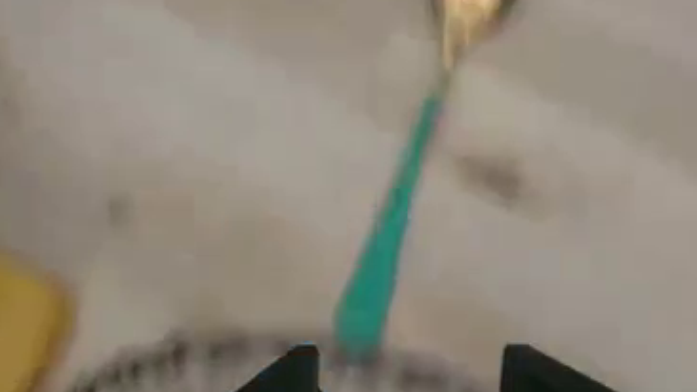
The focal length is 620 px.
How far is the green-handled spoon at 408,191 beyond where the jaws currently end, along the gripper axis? 16.2 cm
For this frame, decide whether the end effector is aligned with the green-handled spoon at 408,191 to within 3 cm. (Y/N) Y
